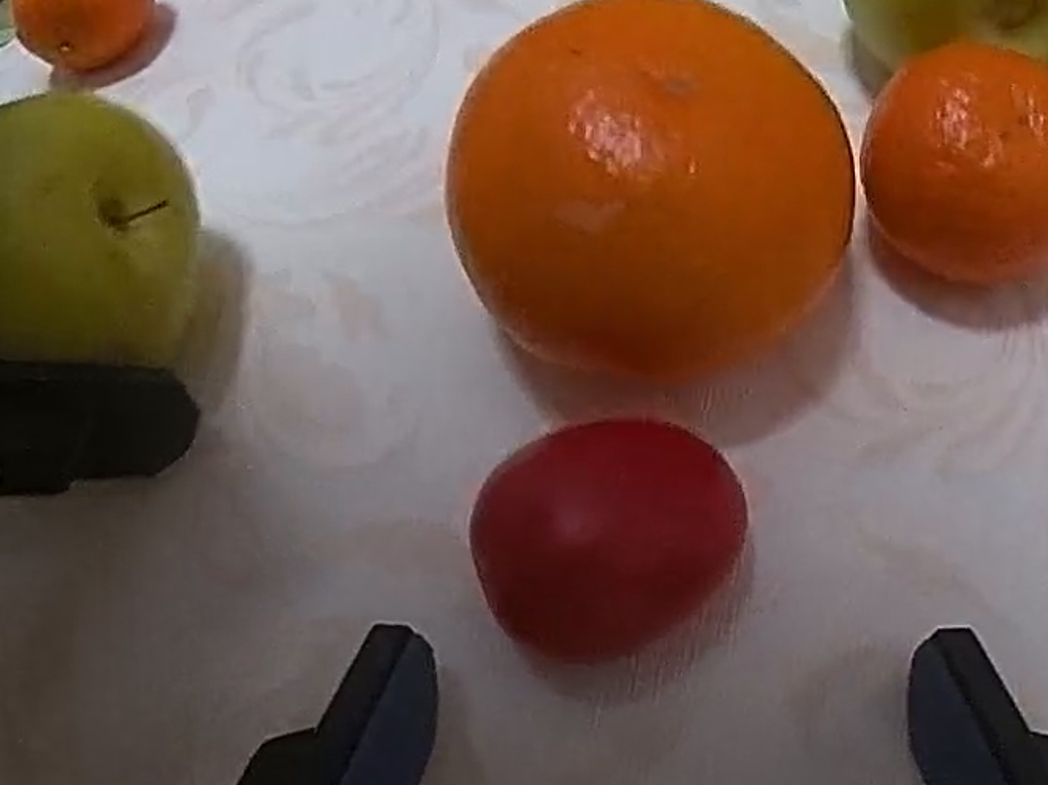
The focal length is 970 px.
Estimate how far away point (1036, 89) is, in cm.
13.1
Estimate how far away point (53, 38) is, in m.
0.176
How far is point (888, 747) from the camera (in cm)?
11.9
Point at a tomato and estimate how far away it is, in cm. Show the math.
Pixel: (605, 527)
Opposite edges: (486, 596), (734, 472)
Apparent size = √((734 - 486)² + (596 - 472)²) = 277 px
Real size ≈ 3.4 cm
Distance from the camera = focal length · real size / apparent size = 970 · 3.4 / 277 = 11.9 cm
